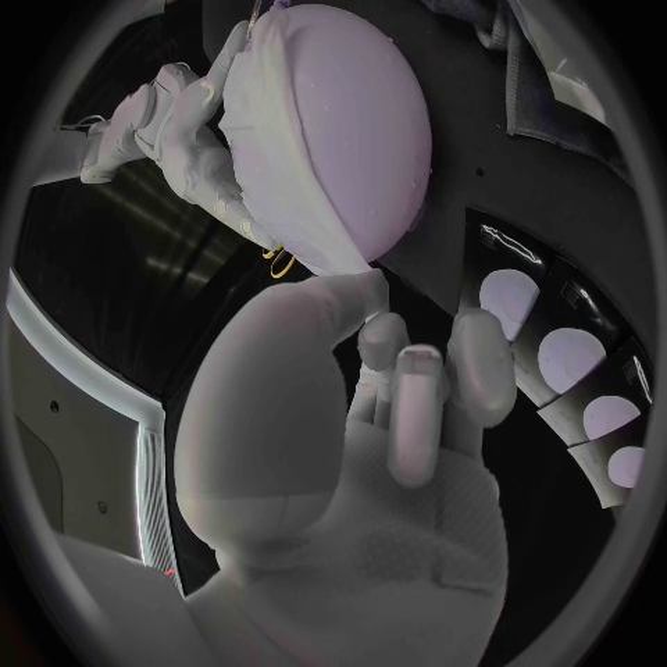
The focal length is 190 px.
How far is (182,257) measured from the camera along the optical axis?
86.8cm

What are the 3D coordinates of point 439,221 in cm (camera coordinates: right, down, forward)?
(11.2, -9.7, 17.1)

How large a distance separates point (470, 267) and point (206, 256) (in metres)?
1.268

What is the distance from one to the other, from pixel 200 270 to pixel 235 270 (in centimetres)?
22.9

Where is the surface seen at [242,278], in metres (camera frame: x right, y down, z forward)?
(-0.614, -0.297, 1.135)

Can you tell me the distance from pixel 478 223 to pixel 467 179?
0.032m

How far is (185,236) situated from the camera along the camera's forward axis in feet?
2.697

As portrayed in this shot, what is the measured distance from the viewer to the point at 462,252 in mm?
170

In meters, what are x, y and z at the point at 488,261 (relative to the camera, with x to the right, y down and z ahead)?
(0.149, -0.057, 0.142)

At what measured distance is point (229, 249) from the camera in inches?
40.51

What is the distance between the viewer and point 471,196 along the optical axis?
0.123 metres

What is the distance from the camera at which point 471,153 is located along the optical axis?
9.8 cm

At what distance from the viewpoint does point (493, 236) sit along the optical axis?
12.3 centimetres

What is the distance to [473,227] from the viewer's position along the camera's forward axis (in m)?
0.137

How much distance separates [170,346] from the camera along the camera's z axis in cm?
103.2
